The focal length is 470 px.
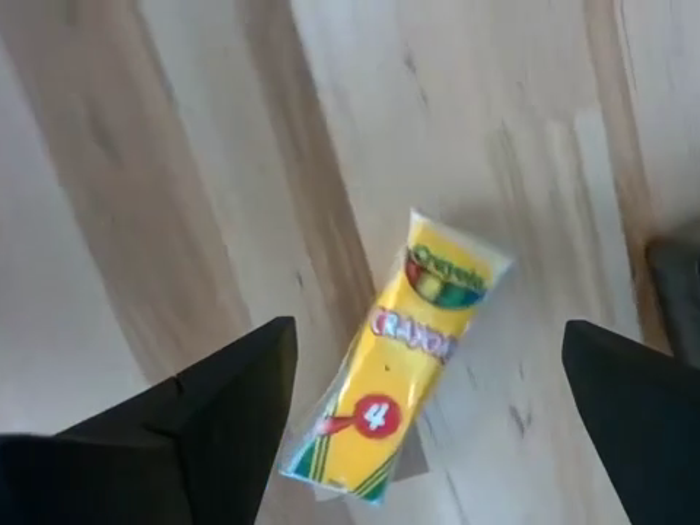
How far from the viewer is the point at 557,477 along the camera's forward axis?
0.17 m

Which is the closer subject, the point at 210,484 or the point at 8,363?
the point at 210,484

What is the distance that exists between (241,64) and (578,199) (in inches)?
4.67

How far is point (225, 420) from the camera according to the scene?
0.07 meters

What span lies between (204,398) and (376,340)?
0.08 metres

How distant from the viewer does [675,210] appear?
0.15 meters

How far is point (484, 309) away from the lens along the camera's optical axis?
16.3 centimetres

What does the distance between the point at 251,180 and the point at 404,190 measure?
0.165ft

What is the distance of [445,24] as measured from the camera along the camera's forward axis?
14.7 centimetres

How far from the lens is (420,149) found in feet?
0.51

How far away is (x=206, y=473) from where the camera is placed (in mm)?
67

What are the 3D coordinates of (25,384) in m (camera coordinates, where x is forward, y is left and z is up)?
(0.174, 0.113, -0.043)

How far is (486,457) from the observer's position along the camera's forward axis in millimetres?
174

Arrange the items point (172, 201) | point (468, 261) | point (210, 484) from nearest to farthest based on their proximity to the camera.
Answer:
point (210, 484) → point (468, 261) → point (172, 201)

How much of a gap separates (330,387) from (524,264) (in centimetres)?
7.8

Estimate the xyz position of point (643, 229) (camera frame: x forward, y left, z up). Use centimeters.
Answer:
(15.6, -10.2, 1.1)

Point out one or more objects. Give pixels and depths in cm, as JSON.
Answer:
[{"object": "yellow crayon packet", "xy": [393, 358], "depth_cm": 14.1}]

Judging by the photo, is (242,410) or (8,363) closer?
(242,410)
